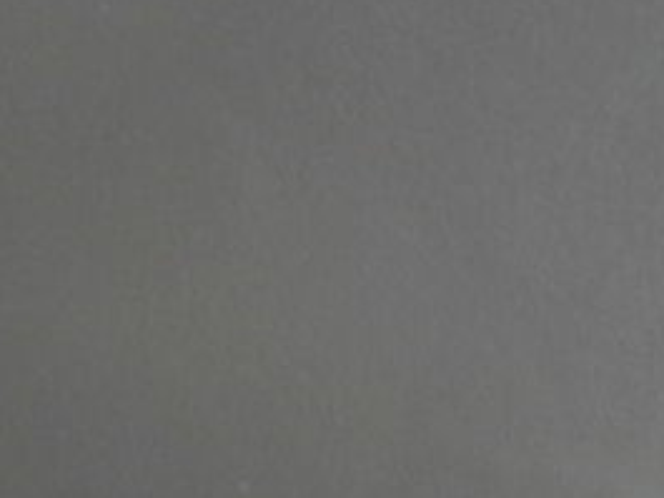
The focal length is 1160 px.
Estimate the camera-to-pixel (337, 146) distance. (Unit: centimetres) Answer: 14.5 centimeters
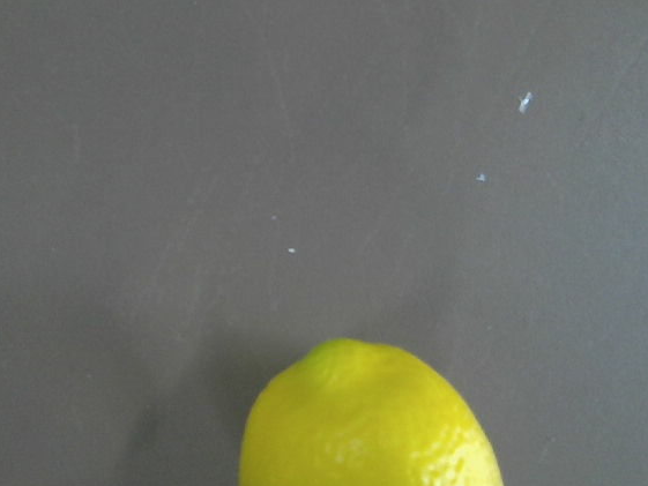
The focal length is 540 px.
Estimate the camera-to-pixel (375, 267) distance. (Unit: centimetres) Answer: 17.2 centimeters
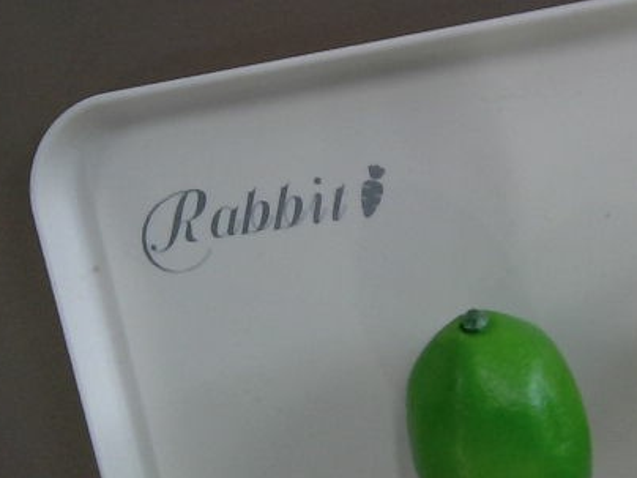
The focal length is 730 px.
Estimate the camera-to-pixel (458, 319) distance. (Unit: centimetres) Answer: 22.4 centimeters
